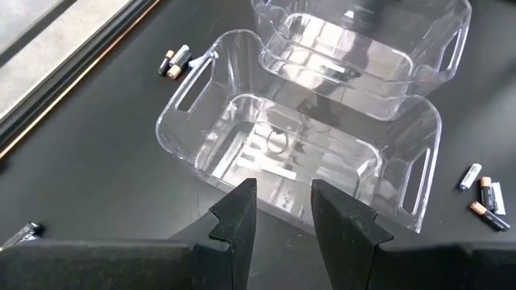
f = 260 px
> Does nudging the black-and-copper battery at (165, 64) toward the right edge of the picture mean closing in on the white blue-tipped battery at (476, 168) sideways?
yes
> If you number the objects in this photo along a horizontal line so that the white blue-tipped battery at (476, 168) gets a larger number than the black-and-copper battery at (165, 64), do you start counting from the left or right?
left
